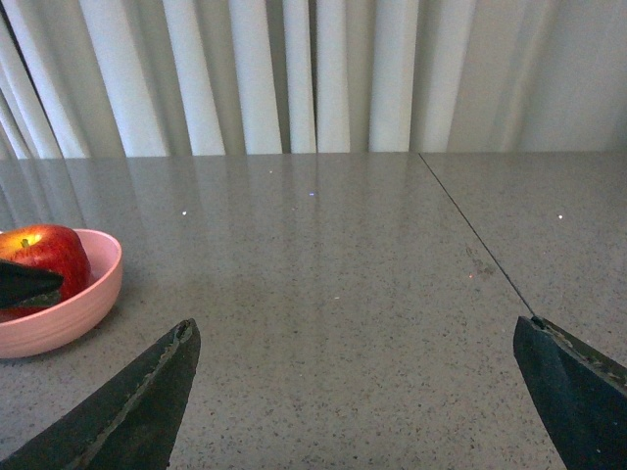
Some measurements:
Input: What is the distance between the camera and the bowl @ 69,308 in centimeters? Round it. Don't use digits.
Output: twenty-seven centimetres
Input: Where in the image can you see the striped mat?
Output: not in the image
